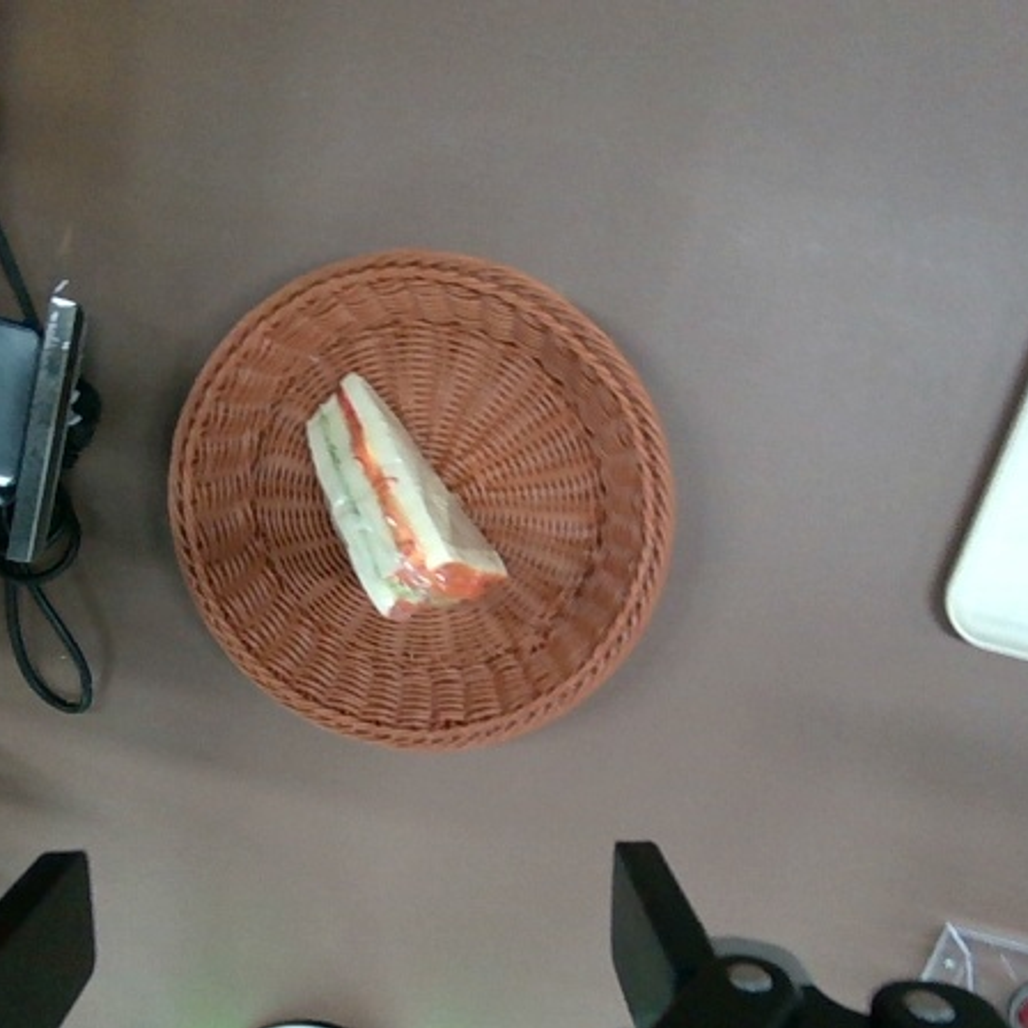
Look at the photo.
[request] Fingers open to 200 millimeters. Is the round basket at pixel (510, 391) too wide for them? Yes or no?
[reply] Yes
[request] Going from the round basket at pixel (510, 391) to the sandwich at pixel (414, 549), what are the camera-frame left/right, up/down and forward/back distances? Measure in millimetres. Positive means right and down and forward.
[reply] -52, +96, -83
